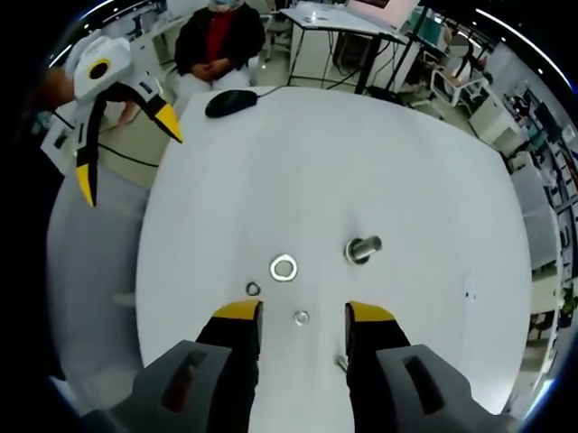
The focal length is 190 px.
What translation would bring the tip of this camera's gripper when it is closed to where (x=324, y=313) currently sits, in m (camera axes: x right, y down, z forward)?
(0.033, 0.058, 0.099)

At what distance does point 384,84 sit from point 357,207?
2.124 metres

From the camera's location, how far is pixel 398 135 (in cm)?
34.5

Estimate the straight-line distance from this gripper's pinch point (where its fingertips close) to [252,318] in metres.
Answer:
0.055

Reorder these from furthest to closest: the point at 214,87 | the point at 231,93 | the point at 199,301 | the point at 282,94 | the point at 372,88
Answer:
the point at 372,88, the point at 214,87, the point at 282,94, the point at 231,93, the point at 199,301

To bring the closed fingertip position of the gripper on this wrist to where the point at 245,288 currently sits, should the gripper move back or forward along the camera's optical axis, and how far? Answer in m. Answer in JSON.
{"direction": "forward", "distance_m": 0.103}

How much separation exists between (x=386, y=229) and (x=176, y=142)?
0.405 meters

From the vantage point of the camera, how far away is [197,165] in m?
0.282

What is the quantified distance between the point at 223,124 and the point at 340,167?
232 millimetres

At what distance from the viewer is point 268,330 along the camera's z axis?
21.3 centimetres

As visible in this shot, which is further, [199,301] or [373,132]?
[373,132]

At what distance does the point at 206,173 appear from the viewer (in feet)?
0.910

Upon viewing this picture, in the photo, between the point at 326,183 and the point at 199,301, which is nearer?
the point at 199,301

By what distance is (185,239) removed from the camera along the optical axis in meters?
0.241

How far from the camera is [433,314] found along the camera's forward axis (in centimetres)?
22.8

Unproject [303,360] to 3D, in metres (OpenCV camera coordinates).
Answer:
(0.010, 0.182, 0.201)

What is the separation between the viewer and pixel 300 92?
36.3 cm

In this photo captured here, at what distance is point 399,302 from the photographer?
234mm

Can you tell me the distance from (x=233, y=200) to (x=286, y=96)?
26.4 cm

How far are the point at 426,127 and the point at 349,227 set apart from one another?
1.270 feet

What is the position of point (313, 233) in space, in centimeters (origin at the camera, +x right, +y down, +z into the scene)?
(2.4, 1.7, 26.0)

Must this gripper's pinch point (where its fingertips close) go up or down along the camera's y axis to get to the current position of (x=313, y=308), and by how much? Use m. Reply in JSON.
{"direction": "down", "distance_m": 0.050}

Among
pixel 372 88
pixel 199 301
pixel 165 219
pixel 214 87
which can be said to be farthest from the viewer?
pixel 372 88

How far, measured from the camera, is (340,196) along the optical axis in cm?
28.2

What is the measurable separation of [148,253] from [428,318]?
45.5 cm

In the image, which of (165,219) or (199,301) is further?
(165,219)

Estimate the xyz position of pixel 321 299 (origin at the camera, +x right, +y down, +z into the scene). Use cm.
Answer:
(3.2, 10.2, 23.1)
